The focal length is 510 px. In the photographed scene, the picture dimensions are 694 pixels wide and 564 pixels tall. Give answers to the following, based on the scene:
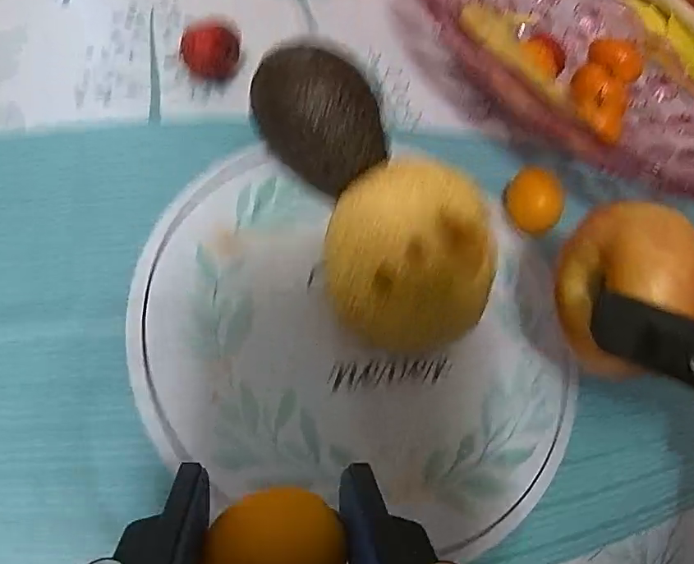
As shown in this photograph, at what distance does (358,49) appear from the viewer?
0.992 ft

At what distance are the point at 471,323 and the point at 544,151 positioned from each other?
182mm

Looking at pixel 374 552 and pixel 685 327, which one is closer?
pixel 374 552

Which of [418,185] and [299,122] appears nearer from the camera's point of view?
[418,185]

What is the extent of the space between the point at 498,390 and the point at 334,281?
91 millimetres

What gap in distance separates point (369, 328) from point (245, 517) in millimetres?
89

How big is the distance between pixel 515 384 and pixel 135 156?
203 millimetres

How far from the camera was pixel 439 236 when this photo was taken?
0.167 meters

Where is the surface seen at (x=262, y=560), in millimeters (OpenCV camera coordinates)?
(-16, 57, 91)

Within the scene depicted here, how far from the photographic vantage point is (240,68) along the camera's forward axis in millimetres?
266

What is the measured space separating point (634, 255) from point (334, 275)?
10.3 cm

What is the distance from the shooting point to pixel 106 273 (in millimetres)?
188

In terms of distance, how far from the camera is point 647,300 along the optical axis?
13.8 cm

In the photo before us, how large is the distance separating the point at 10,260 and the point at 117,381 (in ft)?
0.246

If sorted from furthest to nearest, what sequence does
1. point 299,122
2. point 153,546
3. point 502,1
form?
point 502,1 > point 299,122 > point 153,546

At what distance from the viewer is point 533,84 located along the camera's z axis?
0.212 metres

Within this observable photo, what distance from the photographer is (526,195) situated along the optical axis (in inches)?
9.55

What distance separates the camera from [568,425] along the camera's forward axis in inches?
8.41

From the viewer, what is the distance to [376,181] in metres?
0.178

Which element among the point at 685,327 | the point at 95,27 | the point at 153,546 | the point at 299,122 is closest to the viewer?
the point at 153,546

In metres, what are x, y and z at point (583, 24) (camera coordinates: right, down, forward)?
(0.212, -0.228, 0.365)

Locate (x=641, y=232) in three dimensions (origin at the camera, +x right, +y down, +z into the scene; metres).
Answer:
(0.098, -0.019, 0.147)

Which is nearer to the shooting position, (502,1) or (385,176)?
(385,176)
